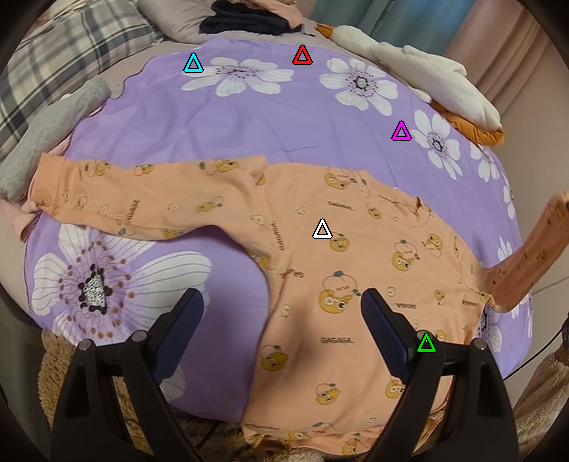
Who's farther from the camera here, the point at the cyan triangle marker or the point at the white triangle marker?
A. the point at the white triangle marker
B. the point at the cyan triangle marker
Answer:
B. the point at the cyan triangle marker
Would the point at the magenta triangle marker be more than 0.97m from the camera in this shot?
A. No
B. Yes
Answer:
A. No
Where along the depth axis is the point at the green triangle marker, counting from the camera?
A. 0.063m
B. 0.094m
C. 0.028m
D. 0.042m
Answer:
A. 0.063m
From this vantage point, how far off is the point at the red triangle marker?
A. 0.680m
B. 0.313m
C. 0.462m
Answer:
C. 0.462m
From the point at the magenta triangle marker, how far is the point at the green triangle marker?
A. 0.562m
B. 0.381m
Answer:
A. 0.562m
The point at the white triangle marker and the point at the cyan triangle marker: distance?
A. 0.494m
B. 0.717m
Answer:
A. 0.494m
